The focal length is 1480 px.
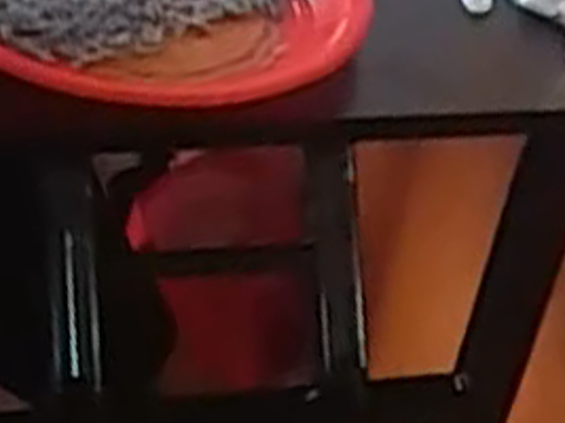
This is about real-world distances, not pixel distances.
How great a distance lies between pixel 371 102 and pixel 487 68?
0.089 meters

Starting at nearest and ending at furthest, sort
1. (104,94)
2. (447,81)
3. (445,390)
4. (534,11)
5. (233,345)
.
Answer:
1. (104,94)
2. (447,81)
3. (534,11)
4. (445,390)
5. (233,345)

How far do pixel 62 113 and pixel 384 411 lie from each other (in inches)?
13.82

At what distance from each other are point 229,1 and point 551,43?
18.5 cm

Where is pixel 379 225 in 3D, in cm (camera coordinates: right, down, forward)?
(9.3, 1.3, 142.1)

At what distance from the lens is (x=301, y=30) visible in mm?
778

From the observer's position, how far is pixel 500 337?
92.3 cm

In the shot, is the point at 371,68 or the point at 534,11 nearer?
the point at 371,68

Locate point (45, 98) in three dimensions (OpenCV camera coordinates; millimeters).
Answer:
(-108, -52, 670)

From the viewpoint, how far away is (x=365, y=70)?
2.414ft

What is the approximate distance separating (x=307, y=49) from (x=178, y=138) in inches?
3.64

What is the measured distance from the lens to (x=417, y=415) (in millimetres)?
938

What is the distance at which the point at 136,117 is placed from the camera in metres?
0.685

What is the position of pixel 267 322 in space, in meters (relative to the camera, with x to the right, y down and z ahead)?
(-0.014, 0.103, 1.373)

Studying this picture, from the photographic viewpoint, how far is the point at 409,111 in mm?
742

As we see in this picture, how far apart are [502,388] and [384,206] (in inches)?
19.14

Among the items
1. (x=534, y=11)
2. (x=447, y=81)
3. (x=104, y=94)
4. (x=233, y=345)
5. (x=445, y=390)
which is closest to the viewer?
(x=104, y=94)

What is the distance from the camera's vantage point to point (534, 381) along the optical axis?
41.56 inches

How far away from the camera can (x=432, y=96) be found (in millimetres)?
750

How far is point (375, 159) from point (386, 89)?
60.8cm

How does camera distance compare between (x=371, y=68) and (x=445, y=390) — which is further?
(x=445, y=390)

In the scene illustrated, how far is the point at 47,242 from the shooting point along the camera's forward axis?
2.760ft

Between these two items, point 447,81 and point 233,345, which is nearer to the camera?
point 447,81
